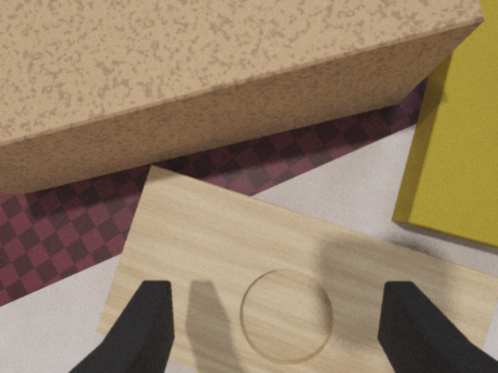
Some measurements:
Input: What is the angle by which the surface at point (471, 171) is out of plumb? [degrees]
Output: 90 degrees
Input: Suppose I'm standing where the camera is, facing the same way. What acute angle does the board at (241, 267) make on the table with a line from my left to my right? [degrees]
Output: 18 degrees
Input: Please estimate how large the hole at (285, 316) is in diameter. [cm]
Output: 4 cm
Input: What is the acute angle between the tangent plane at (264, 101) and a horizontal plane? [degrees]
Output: 90 degrees
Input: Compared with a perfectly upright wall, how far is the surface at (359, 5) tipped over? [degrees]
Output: 90 degrees
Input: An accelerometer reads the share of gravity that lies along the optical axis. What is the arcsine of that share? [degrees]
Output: 82 degrees
